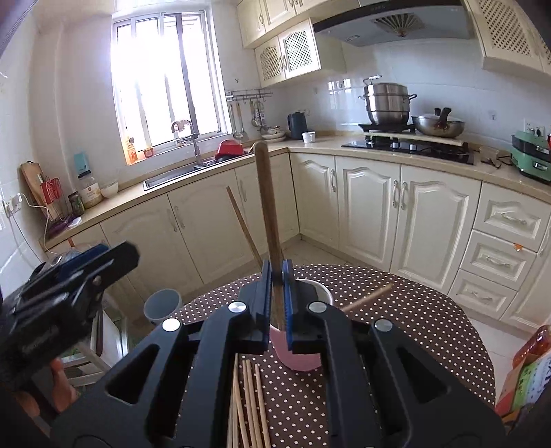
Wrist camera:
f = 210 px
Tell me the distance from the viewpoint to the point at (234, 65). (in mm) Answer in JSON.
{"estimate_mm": 1571}
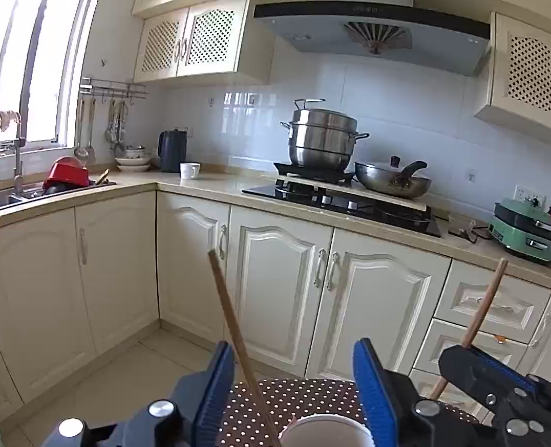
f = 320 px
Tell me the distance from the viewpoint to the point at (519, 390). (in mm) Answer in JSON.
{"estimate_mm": 87}
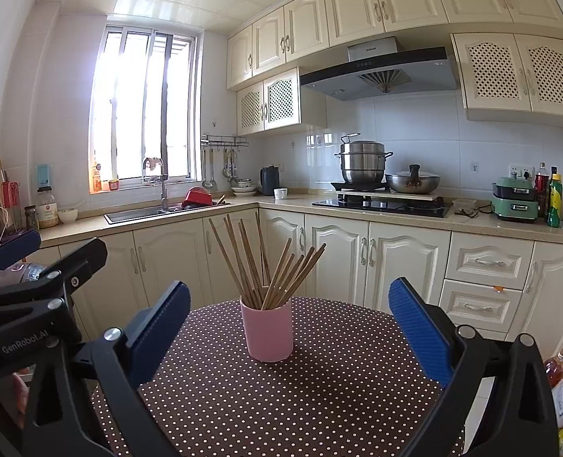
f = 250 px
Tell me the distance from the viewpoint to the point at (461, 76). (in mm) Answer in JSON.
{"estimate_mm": 831}
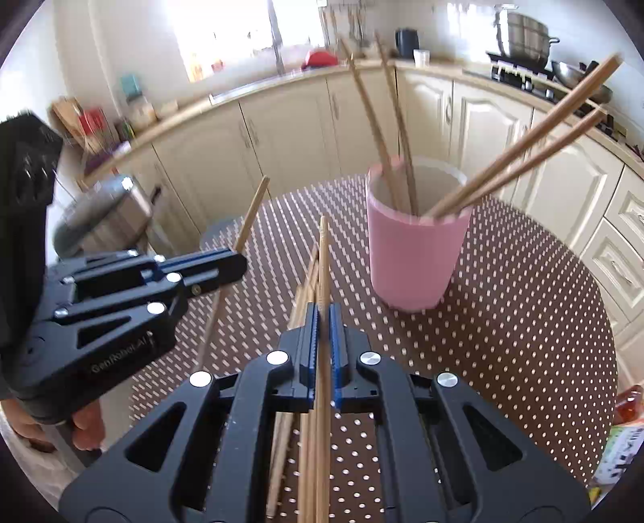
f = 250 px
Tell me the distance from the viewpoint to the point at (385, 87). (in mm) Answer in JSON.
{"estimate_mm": 1138}
